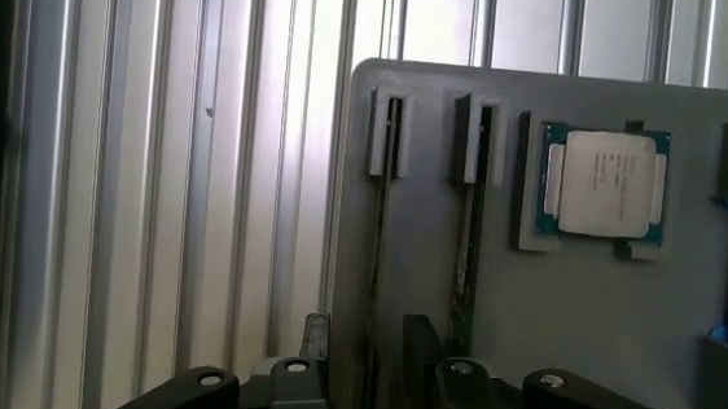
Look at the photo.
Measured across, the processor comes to 5.2 centimeters.
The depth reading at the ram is 21.7 centimeters.
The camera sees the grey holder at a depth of 22.0 centimeters.
